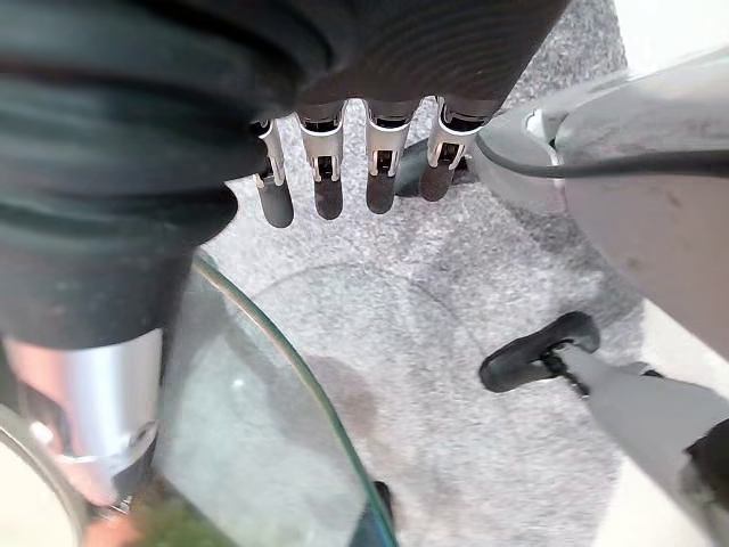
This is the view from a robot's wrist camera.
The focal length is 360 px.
### What's the front-to-back distance from the surface at (146,23) to the surface at (477,243), relative to the camera? Tell me briefly.
Depth difference is 514 millimetres.

### How far off is the surface at (547,375) from whoever took this picture? Tell me briefly.
About 553 millimetres from the camera.

### Need depth of the surface at (235,429) from the camera. Tell me briefly.
638 millimetres or so.

### How far does the surface at (477,243) sit from the surface at (547,375)? Tell me briefly.
roughly 228 millimetres

### Now find how far the surface at (392,83) is from the surface at (146,23). Tell me briefly.
Roughly 49 millimetres in a straight line.

### Please tell me the depth of the surface at (392,83) as seen from the camera. Tell me briefly.
74 millimetres.

### Estimate the camera's range to the surface at (475,458). Tell me briefly.
The camera is 673 millimetres from the surface at (475,458).

### Quick one: depth of the surface at (517,310)? Tell me briefly.
Maybe 577 millimetres.

